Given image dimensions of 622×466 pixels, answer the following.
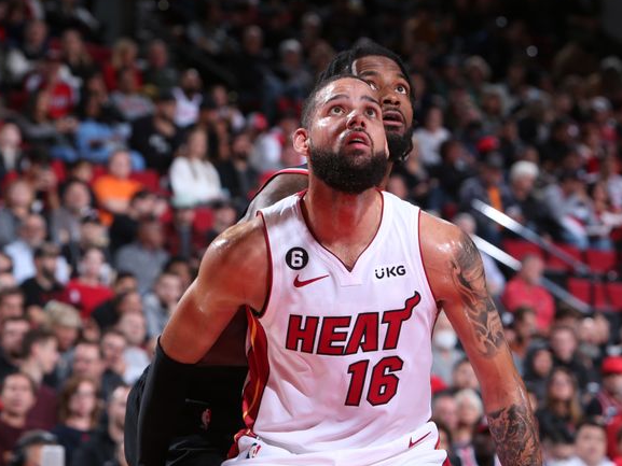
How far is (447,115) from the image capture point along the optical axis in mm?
29154

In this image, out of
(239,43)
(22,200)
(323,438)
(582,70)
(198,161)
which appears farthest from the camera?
(582,70)

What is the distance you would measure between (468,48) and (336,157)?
27677 millimetres

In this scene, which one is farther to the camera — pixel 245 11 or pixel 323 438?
pixel 245 11

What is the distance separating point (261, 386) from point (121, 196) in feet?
46.7

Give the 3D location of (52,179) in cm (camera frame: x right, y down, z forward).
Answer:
(-202, -42, 1980)

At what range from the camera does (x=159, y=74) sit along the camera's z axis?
2587 centimetres

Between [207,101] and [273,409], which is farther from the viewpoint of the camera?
[207,101]

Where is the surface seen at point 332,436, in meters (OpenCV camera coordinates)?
(0.06, 0.56, 6.94)

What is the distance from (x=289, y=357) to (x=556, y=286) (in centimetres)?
1843

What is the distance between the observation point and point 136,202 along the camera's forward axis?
67.5 feet

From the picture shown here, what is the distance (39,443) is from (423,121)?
1521cm

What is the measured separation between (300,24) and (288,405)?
24.4 m

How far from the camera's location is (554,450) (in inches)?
641

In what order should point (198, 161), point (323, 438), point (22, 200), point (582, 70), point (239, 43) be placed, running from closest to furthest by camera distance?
point (323, 438) < point (22, 200) < point (198, 161) < point (239, 43) < point (582, 70)

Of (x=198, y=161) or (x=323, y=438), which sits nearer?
(x=323, y=438)

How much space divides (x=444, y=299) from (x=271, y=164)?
16.4 metres

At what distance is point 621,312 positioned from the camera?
25127mm

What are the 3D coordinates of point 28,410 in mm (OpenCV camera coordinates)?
(-1669, 1051, 15002)

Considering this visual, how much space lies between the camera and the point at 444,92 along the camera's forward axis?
101 ft

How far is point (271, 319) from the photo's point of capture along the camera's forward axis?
7010mm

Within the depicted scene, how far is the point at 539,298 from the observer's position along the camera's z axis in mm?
22970

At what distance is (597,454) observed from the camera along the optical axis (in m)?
16.3
